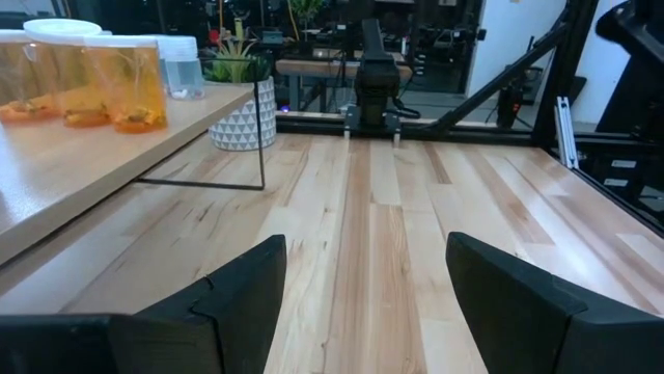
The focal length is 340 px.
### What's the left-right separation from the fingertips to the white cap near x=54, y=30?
left: 8.3 inches

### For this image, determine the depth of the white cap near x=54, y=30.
9.4 inches

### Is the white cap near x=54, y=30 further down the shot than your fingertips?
no

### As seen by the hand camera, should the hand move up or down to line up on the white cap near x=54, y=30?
up

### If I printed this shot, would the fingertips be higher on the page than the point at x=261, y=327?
yes

